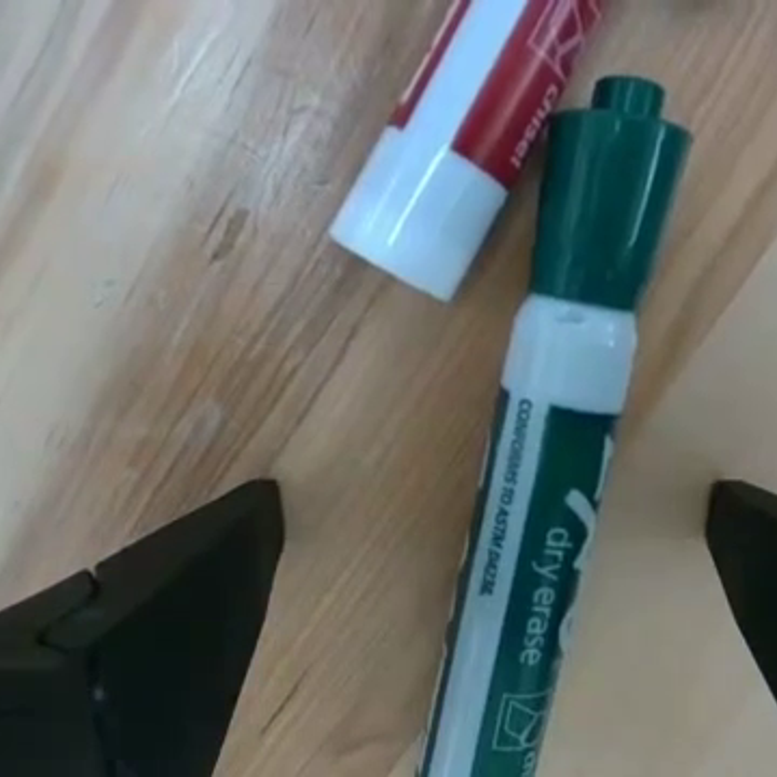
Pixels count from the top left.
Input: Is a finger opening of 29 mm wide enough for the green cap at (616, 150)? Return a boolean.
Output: true
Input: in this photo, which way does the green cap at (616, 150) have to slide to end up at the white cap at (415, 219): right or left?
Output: left
